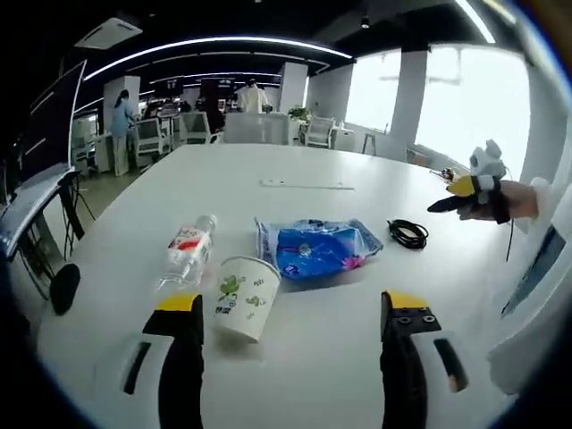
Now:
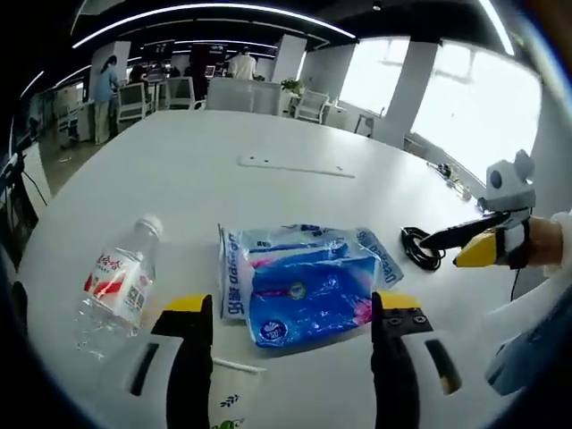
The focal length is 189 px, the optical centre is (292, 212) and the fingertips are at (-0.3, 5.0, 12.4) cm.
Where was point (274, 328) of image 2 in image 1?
[291, 269]
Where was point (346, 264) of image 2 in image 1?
[336, 235]
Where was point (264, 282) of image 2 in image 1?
[285, 241]
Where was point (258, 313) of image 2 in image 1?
[282, 260]
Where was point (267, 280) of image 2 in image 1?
[287, 239]
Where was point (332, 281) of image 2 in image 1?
[327, 244]
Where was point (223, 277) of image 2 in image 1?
[259, 246]
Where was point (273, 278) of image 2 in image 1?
[289, 239]
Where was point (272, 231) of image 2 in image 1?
[289, 224]
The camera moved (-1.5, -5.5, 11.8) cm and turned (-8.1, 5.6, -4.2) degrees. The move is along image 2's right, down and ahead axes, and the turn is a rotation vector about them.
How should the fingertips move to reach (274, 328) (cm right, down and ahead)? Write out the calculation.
In image 1: (291, 269)
Lens distortion: too large to triangulate
Depth ≈ 13.1 cm
Right of the camera ≈ -1.4 cm
Down from the camera ≈ 9.3 cm
Offset = (right, down, depth) - fingertips = (-1.4, 9.3, 13.1) - (-0.3, 5.0, 12.4) = (-1.1, 4.3, 0.7) cm
Between the fingers? no
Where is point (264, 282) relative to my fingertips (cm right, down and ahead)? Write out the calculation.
In image 1: (285, 241)
Lens distortion: small
Corrected for the turn = (285, 241) rotated by (8.1, -5.6, 4.2) degrees = (265, 213)
Disparity in y = 213 - 282 = -69 px
Pixels from centre = 213 - 212 = 1 px
Depth = (focal length × move down - pixels from centre × move ahead) / disparity = (189 × (-5.5) - 1 × 11.8) / (-69) = (-1039.5 - 11.8) / (-69) = -1051.3 / (-69) = 15.2 cm
Right of the camera ≈ -2.4 cm
Down from the camera ≈ 5.9 cm
Offset = (right, down, depth) - fingertips = (-2.4, 5.9, 15.2) - (-0.3, 5.0, 12.4) = (-2.1, 0.9, 2.8) cm
Between the fingers? no
